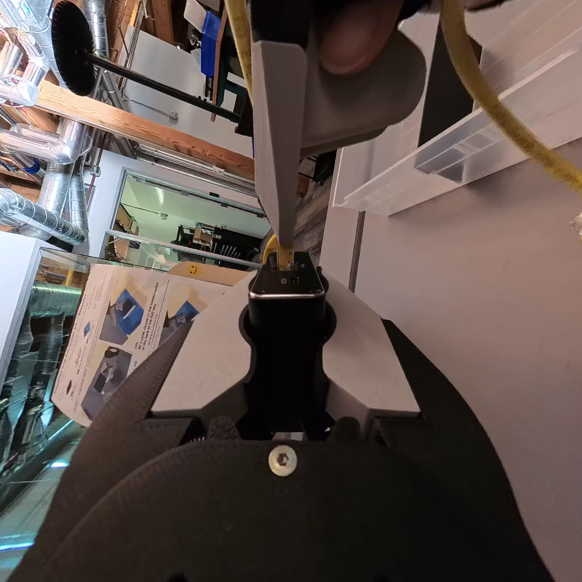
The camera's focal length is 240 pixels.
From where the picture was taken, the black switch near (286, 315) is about 86 mm away.
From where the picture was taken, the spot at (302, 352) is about 93 mm away.
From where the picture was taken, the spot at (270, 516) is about 43 mm away.
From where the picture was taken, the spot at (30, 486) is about 3509 mm away.
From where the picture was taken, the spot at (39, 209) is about 2269 mm away.
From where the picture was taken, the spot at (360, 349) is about 80 mm away.
